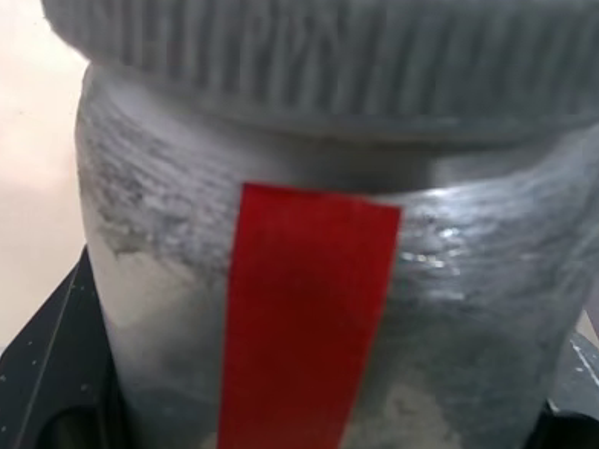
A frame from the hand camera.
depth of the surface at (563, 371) 67 millimetres.
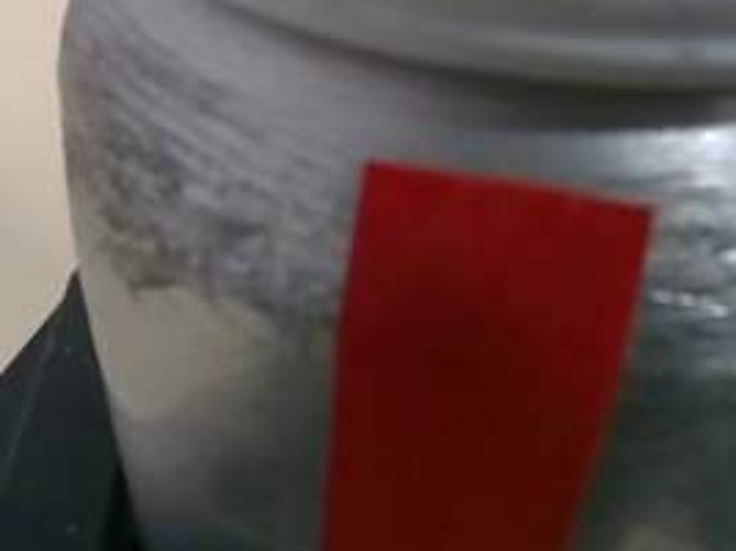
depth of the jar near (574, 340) 54 millimetres.
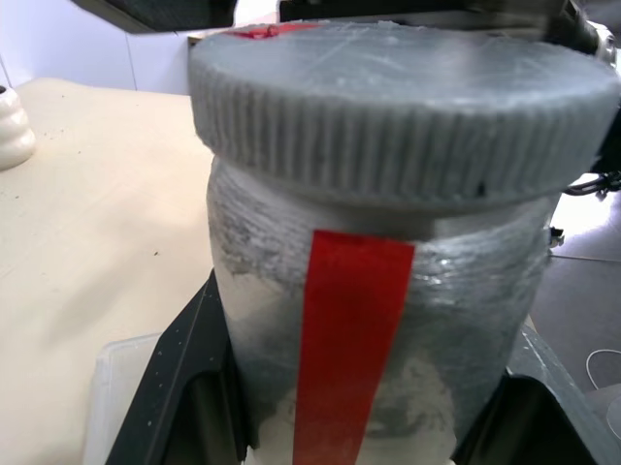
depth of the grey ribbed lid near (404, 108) 45 millimetres.
